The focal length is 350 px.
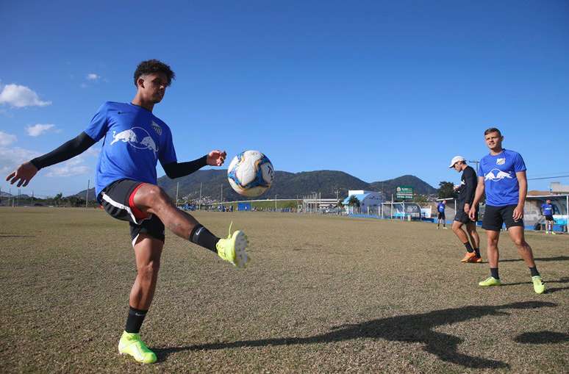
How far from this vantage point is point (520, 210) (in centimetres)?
516

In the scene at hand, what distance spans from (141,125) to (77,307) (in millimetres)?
2218

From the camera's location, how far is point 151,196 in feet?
7.95

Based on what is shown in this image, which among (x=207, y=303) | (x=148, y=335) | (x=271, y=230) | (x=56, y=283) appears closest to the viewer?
(x=148, y=335)

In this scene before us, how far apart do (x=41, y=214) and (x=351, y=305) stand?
1315 inches

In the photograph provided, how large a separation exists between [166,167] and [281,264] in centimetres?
403

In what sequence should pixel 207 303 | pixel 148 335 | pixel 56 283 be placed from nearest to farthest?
1. pixel 148 335
2. pixel 207 303
3. pixel 56 283

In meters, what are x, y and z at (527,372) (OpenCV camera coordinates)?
(1.68, 1.29, 2.39)

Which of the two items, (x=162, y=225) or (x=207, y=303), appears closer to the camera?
(x=162, y=225)

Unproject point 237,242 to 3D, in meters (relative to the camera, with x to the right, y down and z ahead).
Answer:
(-0.30, 0.35, 2.20)

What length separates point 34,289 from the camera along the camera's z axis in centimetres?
443

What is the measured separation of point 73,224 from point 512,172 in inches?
735

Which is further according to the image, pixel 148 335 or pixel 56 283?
pixel 56 283

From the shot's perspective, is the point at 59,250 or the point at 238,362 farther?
the point at 59,250

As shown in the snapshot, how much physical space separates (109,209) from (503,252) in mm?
10124

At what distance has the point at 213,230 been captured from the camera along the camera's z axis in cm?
1620

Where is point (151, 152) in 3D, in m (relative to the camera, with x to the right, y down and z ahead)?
(-1.15, -0.30, 3.01)

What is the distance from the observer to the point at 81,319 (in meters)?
3.38

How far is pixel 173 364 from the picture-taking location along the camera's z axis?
2463 mm

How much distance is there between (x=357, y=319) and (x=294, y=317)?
2.13 feet

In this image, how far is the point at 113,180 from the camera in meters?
2.75

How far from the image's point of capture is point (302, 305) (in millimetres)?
4027

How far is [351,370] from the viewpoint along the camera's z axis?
241 cm
